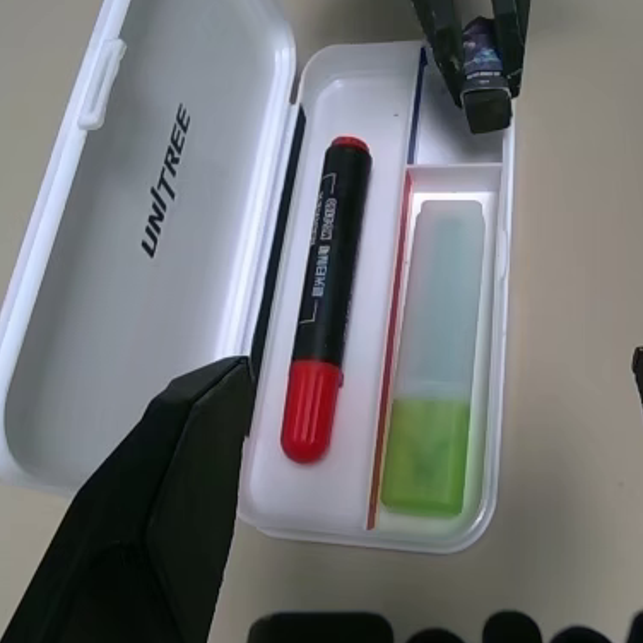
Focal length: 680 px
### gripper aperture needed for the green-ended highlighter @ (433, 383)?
1.0 inches.

